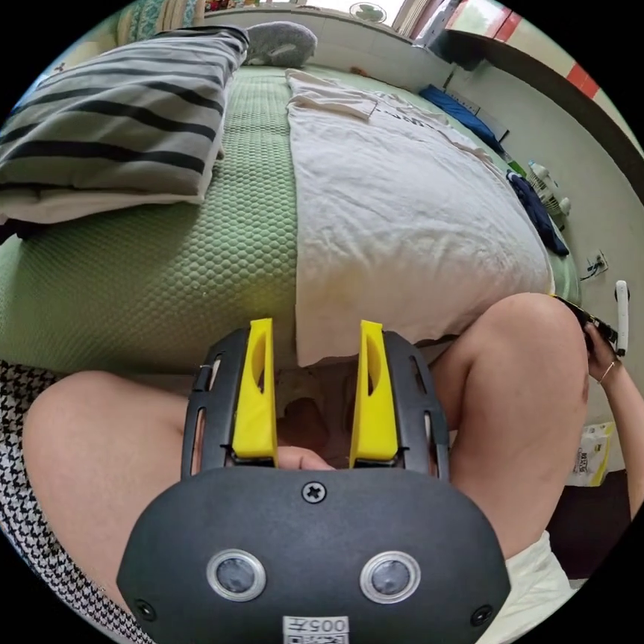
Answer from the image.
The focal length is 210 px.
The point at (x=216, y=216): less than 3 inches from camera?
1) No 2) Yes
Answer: 1
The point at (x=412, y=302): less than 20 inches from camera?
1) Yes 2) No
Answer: 1
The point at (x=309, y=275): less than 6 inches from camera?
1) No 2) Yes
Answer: 1
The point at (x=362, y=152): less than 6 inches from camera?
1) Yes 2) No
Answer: 2
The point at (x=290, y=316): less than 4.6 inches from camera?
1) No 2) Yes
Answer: 1
